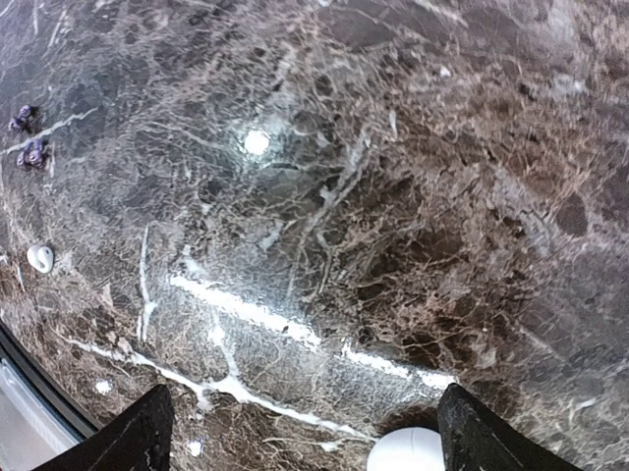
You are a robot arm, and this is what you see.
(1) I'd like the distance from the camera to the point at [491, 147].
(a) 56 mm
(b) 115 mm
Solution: (b)
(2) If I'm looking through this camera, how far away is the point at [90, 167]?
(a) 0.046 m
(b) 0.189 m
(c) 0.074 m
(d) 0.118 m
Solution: (b)
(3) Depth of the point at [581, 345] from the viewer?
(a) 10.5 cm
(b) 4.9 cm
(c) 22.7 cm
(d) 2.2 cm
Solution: (a)
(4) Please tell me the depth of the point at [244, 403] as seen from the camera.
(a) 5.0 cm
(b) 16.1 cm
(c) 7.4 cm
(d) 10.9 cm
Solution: (b)
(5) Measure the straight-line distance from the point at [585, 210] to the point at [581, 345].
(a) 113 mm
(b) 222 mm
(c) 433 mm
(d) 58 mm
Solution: (d)
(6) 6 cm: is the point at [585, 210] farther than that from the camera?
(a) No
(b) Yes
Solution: (b)
